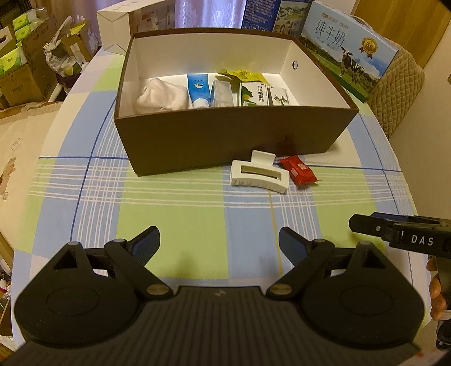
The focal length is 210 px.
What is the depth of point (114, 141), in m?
0.324
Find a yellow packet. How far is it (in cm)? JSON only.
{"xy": [242, 75], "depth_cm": 40.1}
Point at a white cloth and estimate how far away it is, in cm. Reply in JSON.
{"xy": [162, 95], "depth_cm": 32.3}
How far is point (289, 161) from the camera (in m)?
0.327
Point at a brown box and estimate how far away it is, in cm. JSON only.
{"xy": [225, 140], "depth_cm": 27.3}
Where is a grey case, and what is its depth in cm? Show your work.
Pixel: (221, 94)
Opposite edges: (212, 93), (232, 93)
Size in pixels = 232 - 212 = 20 px
Real size ≈ 3.2 cm
Depth = focal length · real size / size in pixels = 210 · 3.2 / 20 = 33.6 cm
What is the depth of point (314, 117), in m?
0.264
